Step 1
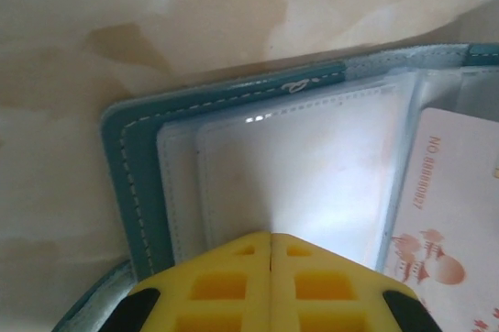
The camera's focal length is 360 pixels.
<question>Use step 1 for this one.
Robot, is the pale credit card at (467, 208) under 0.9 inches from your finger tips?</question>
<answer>No.</answer>
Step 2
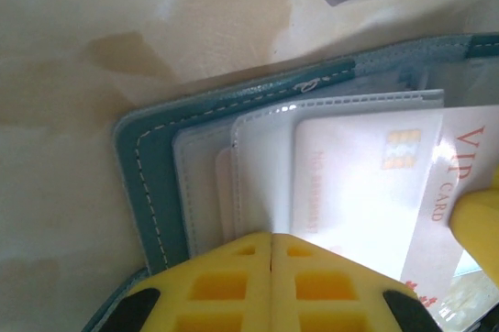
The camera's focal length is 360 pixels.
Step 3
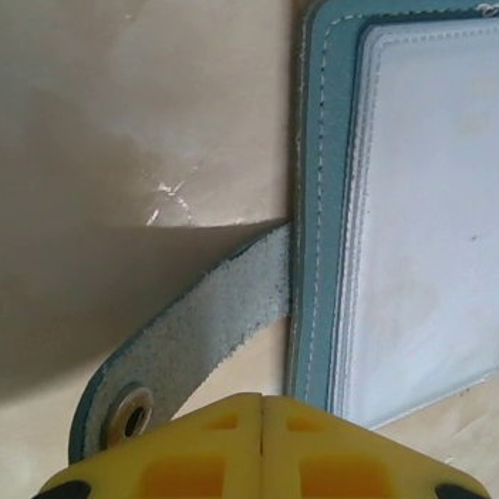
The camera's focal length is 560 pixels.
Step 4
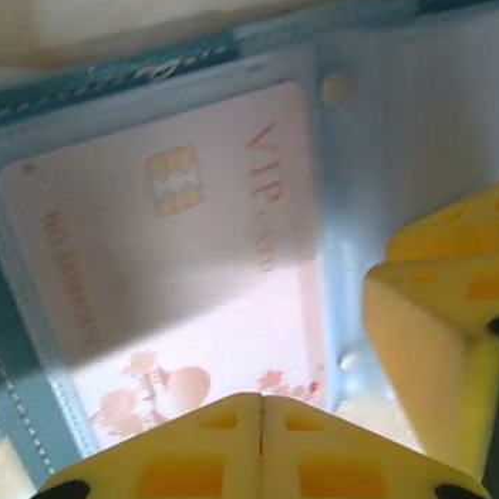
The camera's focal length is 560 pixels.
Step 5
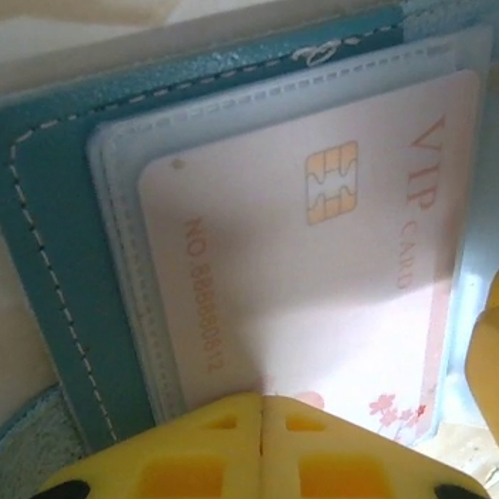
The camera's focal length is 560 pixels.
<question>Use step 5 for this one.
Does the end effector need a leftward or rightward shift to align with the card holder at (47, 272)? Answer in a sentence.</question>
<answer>Horizontally, the card holder at (47, 272) is offset from the gripper to the left.</answer>
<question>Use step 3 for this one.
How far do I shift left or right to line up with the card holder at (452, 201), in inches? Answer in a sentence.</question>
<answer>To be in line with the card holder at (452, 201), the fingertips should slide 1.6 inches to the right.</answer>
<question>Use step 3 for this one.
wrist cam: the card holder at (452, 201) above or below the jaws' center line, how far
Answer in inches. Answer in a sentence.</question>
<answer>To line the gripper up with the card holder at (452, 201) in its own frame, it must move 0.9 inches up.</answer>
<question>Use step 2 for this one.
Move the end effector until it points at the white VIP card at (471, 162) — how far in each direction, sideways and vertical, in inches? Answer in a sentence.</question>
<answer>To point right at the white VIP card at (471, 162), I need to shift 2.0 inches to the right and 0.8 inches up.</answer>
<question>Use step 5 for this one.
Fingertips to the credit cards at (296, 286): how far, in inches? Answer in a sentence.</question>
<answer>The distance from the fingertips to the credit cards at (296, 286) is 1.1 inches.</answer>
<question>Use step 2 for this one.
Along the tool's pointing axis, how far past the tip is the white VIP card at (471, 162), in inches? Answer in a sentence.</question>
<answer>Only counting the approach direction, the white VIP card at (471, 162) is forward of the fingertip plane by 0.4 inches.</answer>
